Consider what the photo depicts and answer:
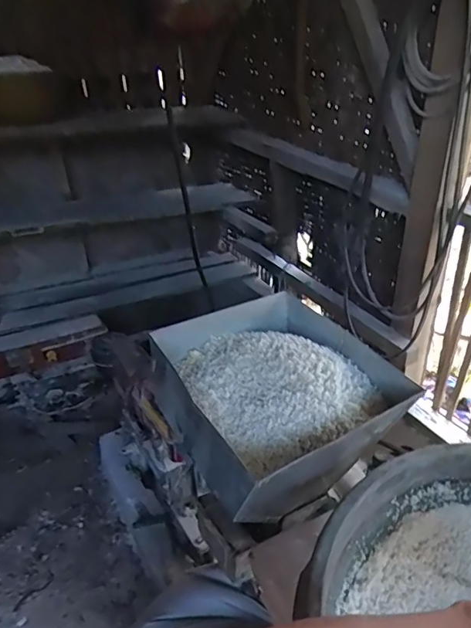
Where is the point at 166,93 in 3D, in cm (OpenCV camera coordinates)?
(-23.9, -77.6, 183.4)

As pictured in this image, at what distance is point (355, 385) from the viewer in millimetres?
534

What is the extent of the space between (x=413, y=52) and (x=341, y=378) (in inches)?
30.78

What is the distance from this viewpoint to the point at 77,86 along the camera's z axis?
64.46 inches

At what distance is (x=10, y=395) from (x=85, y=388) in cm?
27.0

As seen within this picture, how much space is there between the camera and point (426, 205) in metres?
1.132

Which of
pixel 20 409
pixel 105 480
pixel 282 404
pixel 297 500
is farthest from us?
pixel 20 409

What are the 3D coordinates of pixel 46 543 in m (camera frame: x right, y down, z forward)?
(-0.628, 0.768, 1.564)

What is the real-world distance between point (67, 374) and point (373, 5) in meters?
1.550

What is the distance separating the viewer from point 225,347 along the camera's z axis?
1.996 feet

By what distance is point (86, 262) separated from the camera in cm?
201.7

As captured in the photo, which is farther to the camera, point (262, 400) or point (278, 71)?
point (278, 71)

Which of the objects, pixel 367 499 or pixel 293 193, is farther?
pixel 293 193

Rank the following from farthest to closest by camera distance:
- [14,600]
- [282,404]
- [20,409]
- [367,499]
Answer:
[20,409] → [14,600] → [282,404] → [367,499]

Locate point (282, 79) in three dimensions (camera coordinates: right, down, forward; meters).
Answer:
(0.149, -0.707, 1.541)

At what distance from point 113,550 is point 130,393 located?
594 mm

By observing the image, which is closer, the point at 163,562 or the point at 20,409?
the point at 163,562

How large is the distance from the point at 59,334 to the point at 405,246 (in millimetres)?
1287

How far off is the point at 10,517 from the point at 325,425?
1.543 metres

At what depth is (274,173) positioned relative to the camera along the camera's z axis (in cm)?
159.2

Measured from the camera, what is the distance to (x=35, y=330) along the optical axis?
1.812 m

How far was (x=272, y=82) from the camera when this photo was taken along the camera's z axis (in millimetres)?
1559

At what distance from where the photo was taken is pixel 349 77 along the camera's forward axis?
1277mm
